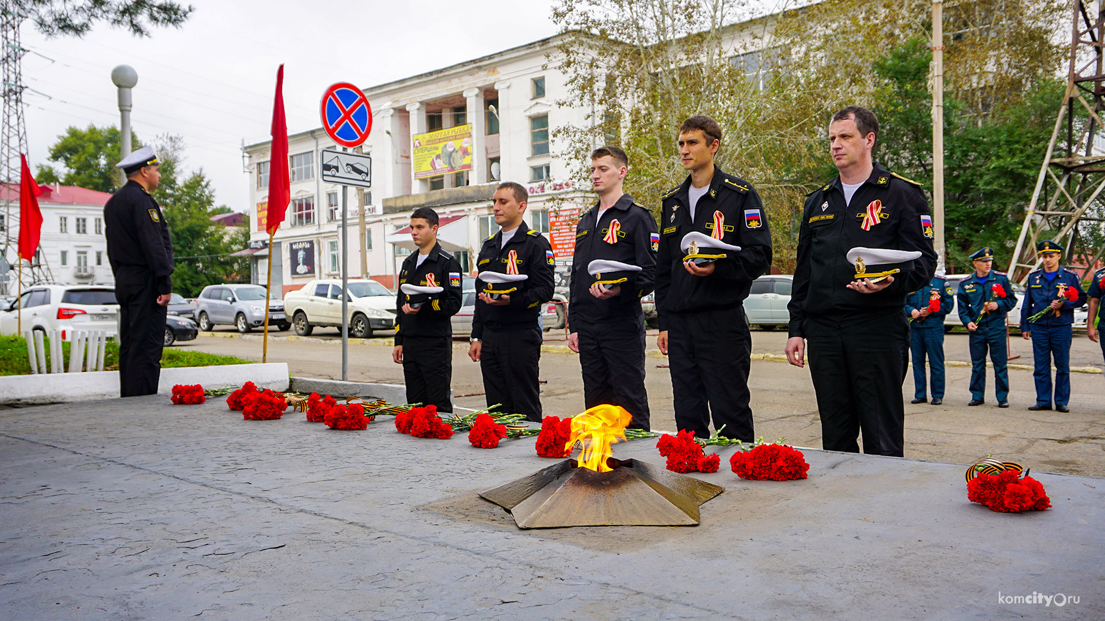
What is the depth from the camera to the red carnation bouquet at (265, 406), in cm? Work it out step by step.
Edge pixels: (243, 405), (287, 406)
Real size across the view ≈ 30.6 cm
Size in the image = √((287 - 243)² + (406 - 405)²) = 44 px
Focal length ≈ 780 px
Depth = focal length · real size / size in the image = 780 · 30.6 / 44 = 542.5 cm
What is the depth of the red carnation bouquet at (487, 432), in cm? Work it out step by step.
Edge pixels: (477, 416), (506, 437)
Real size across the view ≈ 19.8 cm
Size in the image = √((506 - 477)² + (437 - 416)²) = 36 px
Depth = focal length · real size / size in the image = 780 · 19.8 / 36 = 429.0 cm
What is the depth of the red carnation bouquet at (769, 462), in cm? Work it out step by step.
Edge pixels: (729, 461), (809, 464)
Real size across the view ≈ 34.6 cm
Size in the image = √((809 - 729)² + (464 - 461)²) = 80 px
Depth = focal length · real size / size in the image = 780 · 34.6 / 80 = 337.4 cm
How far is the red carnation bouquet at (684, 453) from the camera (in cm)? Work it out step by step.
Edge pixels: (661, 455), (718, 455)
Real size across the view ≈ 25.6 cm
Size in the image = 718 - 661 = 57 px
Depth = focal length · real size / size in the image = 780 · 25.6 / 57 = 350.3 cm
